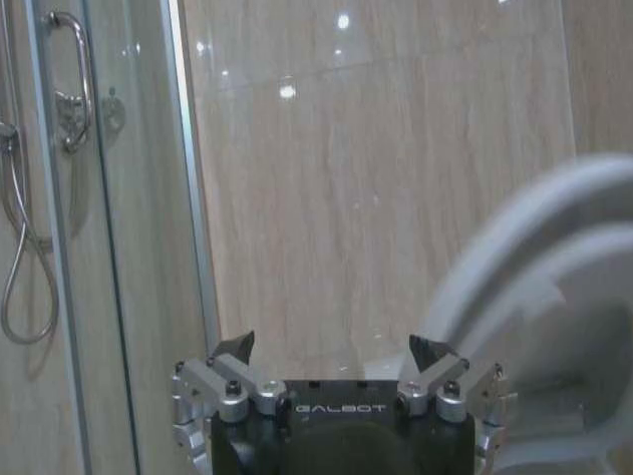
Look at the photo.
### Length of the straight line joining the surface at column 544, row 86 and the surface at column 267, row 181?
(A) 1586 mm (B) 827 mm
(B)

### From where this photo was taken, how far away is the surface at column 193, row 171?
(A) 883 mm (B) 405 mm (C) 4187 mm (D) 1923 mm
(A)

### I'd like the distance from the camera to the surface at column 265, row 82.
(A) 929 mm (B) 487 mm
(A)

